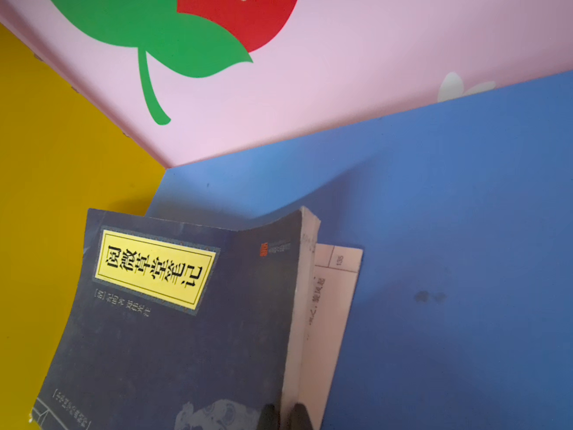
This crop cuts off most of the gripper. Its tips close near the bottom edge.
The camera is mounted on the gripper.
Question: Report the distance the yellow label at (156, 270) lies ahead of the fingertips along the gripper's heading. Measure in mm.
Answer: 81 mm.

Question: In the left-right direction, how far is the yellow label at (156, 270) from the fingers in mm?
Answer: Left 70 mm.

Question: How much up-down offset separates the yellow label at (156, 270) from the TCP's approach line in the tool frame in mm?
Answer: Up 7 mm.

